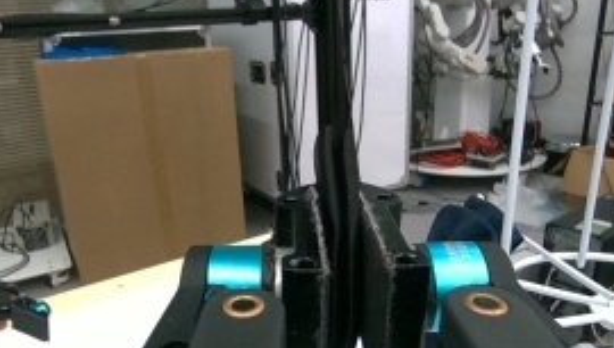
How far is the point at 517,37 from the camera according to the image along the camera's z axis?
298.3 cm

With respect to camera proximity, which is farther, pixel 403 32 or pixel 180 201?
pixel 403 32

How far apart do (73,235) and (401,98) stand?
69.43 inches

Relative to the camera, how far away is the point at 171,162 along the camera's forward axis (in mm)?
2109

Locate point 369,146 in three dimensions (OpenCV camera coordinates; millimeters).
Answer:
(328, -142, 2665)

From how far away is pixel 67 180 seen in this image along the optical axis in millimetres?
1903

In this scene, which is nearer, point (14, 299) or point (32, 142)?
point (14, 299)

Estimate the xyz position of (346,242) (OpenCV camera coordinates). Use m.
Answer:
(0.008, 0.013, 0.096)

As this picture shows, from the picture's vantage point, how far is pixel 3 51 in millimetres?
2264

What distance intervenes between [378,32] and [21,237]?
1.987 m

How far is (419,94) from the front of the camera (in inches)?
127.29

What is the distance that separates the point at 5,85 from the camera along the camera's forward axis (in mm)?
2282

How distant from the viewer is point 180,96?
2.083 metres

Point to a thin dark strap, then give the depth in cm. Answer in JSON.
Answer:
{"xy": [342, 244], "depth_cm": 9.6}

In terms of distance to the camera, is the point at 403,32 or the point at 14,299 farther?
the point at 403,32

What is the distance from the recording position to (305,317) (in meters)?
0.082

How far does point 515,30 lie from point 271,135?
159.1 centimetres

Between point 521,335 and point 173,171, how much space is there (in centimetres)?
214.8
